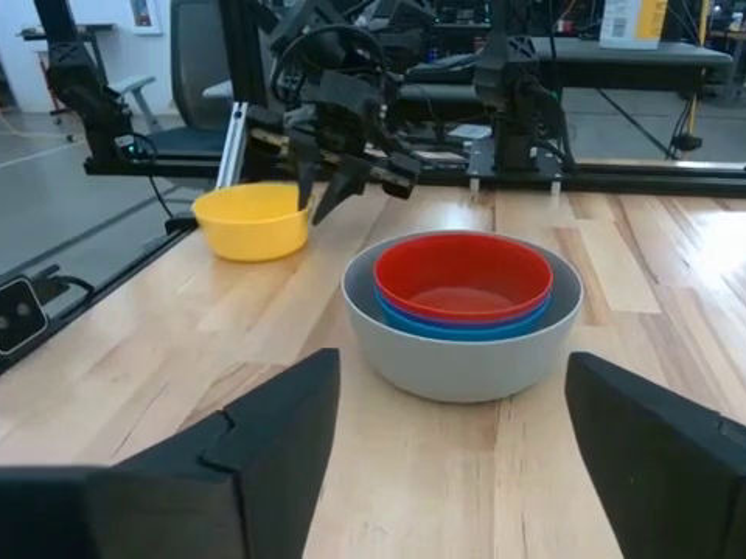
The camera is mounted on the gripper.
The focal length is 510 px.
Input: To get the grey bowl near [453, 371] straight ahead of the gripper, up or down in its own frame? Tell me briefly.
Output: Shift down.
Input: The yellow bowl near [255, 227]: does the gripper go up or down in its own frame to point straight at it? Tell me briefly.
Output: Go down.
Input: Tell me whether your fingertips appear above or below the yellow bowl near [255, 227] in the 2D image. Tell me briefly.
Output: In the 2D image, the fingertips are below the yellow bowl near [255, 227].
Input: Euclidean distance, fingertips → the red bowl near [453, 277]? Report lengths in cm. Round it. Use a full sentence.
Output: The gap between the jaw tips and the red bowl near [453, 277] is about 28 cm.
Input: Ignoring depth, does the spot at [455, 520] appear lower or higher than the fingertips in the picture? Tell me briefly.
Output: The spot at [455, 520] is lower in the picture.
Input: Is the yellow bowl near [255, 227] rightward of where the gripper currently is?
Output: nope
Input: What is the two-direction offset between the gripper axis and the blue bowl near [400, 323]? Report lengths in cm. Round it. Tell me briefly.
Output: Shift 2 cm to the left and 7 cm down.
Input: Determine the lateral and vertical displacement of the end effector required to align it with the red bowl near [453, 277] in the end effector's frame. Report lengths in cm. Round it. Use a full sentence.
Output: It's 2 cm to the right and 8 cm down in the gripper's frame.
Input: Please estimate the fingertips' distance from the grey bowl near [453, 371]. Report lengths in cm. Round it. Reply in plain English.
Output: Straight-line range from the fingertips to the grey bowl near [453, 371]: 18 cm.
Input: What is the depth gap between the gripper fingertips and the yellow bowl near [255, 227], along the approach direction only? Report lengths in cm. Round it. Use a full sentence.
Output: The forward distance from the fingertips along the tool axis to the yellow bowl near [255, 227] is 35 cm.
